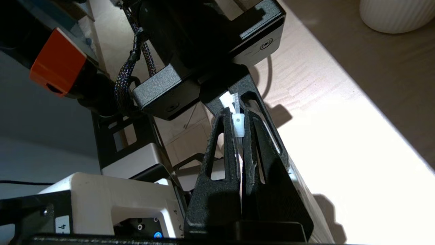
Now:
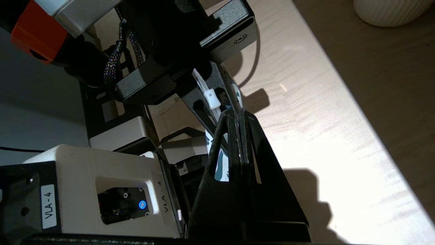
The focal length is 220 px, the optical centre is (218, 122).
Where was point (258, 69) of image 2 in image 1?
[272, 84]
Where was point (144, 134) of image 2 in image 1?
[158, 161]
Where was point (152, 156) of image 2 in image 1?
[166, 183]
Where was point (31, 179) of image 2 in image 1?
[45, 211]
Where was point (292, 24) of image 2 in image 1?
[300, 40]
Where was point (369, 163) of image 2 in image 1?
[405, 173]
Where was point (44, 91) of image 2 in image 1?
[57, 125]
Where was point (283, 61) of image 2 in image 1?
[296, 75]
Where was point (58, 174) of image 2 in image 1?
[73, 204]
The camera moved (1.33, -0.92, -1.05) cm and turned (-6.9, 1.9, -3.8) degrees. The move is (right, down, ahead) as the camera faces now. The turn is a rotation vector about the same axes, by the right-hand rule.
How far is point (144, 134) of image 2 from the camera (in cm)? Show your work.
In image 1: (158, 161)
Lens distortion: small
With the camera's turn undone = (158, 161) rotated by (6.9, -1.9, 3.8) degrees = (149, 130)
Disparity in x = 149 - 144 = 5 px, too small to triangulate
Depth by eye ≈ 47.3 cm
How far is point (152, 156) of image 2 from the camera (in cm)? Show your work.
In image 1: (166, 183)
Lens distortion: small
With the camera's turn undone = (166, 183) rotated by (6.9, -1.9, 3.8) degrees = (157, 152)
Disparity in x = 157 - 152 = 5 px, too small to triangulate
Depth by eye ≈ 45.8 cm
